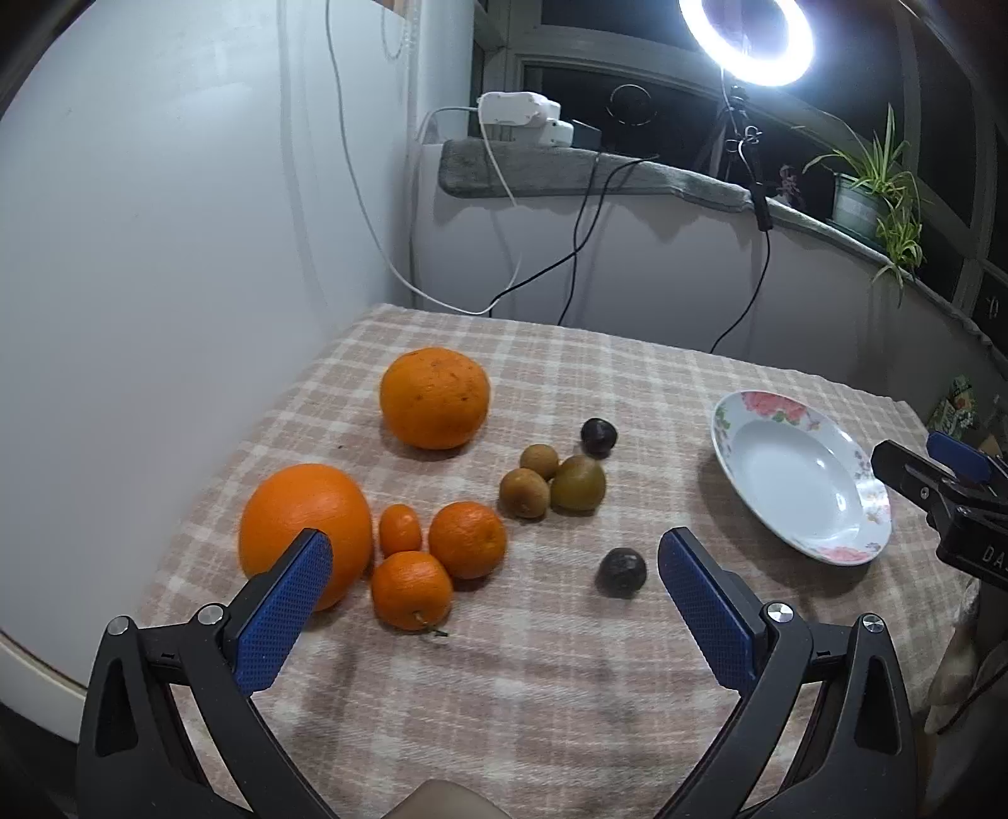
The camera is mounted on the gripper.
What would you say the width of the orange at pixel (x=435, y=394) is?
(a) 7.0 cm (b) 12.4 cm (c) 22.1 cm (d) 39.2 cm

(a)

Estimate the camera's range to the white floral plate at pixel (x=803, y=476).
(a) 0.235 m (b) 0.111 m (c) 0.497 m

(a)

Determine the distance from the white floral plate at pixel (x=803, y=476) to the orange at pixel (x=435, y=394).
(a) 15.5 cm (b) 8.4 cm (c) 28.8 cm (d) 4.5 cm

(c)

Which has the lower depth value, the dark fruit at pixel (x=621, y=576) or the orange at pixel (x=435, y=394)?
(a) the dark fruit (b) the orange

(a)

